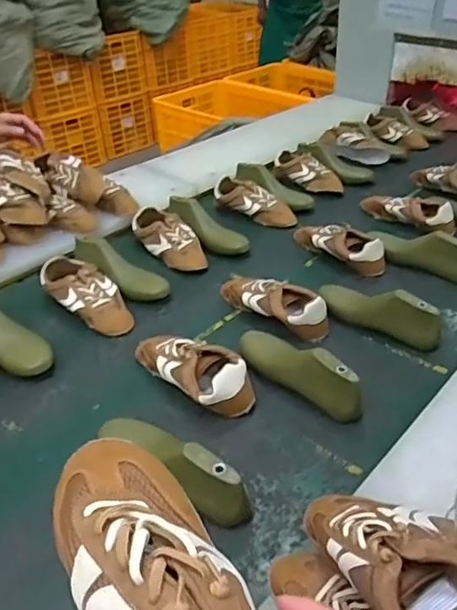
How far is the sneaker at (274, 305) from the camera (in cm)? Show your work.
Edges: (224, 283), (327, 333)
Actual size parallel to the image plane ≈ 22.2 cm
Size in pixels = √((327 - 224)² + (333 - 283)²) = 114 px
Focal length ≈ 550 px
Distance = focal length × actual size / size in pixels = 550 × 22.2 / 114 = 107.1 cm
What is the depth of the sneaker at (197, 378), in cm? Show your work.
Edges: (139, 343), (255, 401)
Actual size parallel to the image plane ≈ 21.6 cm
Size in pixels = √((255 - 139)² + (401 - 343)²) = 130 px
Distance = focal length × actual size / size in pixels = 550 × 21.6 / 130 = 91.4 cm
